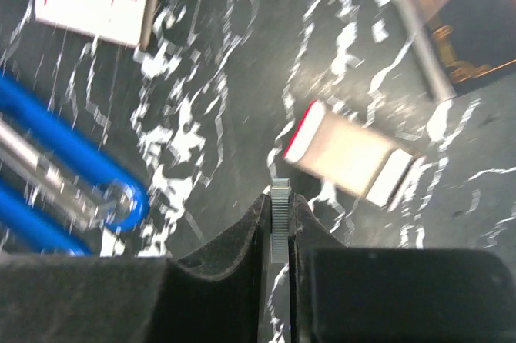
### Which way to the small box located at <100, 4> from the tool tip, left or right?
left

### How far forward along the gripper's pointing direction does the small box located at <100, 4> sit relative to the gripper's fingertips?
~0.120m

